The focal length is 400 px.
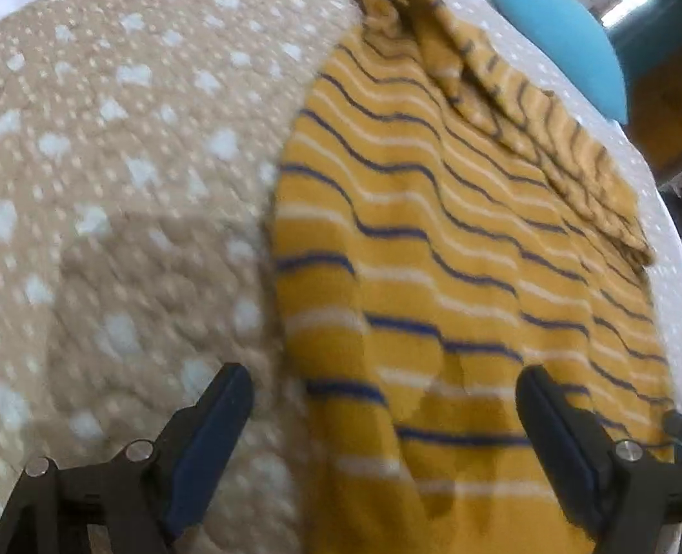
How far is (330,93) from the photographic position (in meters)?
0.20

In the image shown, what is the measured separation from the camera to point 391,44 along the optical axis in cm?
26.3

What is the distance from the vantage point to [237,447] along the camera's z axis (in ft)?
0.36

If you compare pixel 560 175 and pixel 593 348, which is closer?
pixel 593 348

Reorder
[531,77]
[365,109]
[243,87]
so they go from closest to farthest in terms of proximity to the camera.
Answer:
1. [243,87]
2. [365,109]
3. [531,77]

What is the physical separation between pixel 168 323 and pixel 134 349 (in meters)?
0.01

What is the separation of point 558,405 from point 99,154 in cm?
17.2

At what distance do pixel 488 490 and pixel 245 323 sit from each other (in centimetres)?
11.2

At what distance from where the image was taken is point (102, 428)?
0.09 meters

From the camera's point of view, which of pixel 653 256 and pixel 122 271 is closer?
pixel 122 271

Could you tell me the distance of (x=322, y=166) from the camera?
0.532 ft

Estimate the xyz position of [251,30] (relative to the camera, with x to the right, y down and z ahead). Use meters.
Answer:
(-0.058, -0.147, 0.202)

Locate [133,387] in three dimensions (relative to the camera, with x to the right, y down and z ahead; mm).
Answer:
(-61, 32, 102)

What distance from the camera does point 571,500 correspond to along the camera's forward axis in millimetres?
64

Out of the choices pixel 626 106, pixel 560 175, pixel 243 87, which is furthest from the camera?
pixel 626 106

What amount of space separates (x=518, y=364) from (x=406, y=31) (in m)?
0.26

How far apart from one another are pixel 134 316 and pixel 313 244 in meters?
0.07

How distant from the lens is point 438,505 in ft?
0.40

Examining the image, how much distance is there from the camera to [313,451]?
0.12m

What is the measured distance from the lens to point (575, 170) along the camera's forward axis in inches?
12.66

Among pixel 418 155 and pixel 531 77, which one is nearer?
pixel 418 155

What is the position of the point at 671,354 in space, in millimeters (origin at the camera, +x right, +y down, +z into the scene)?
(401, 102, 356)

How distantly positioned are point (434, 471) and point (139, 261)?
4.94 inches
